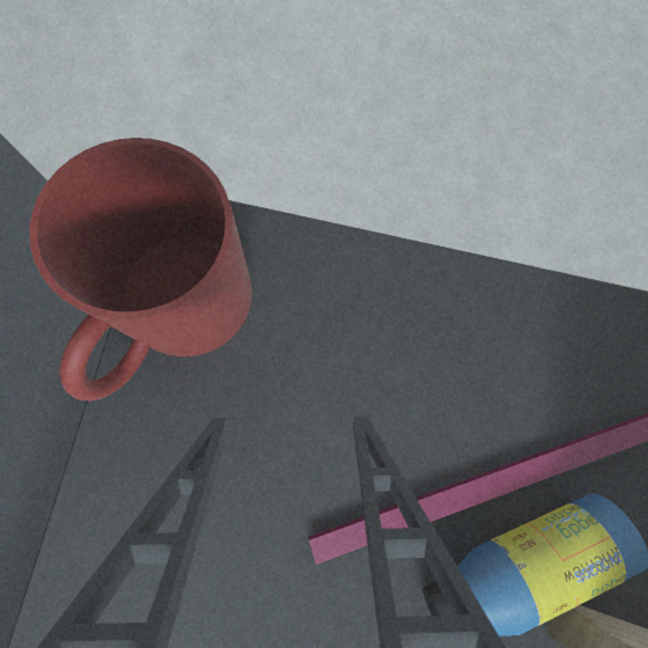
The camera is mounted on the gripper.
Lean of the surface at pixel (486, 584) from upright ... 49 degrees
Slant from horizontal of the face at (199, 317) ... 90 degrees
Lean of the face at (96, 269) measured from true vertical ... 0 degrees
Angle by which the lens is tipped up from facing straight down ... 14 degrees
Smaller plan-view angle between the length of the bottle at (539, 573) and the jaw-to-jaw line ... 20 degrees
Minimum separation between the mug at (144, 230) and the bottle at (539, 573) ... 7.0 inches
